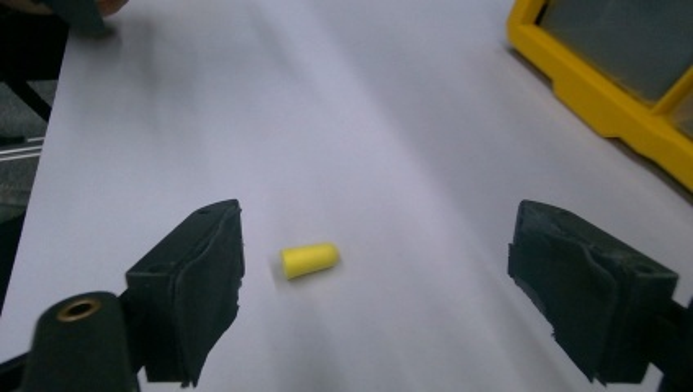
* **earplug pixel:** 309,260
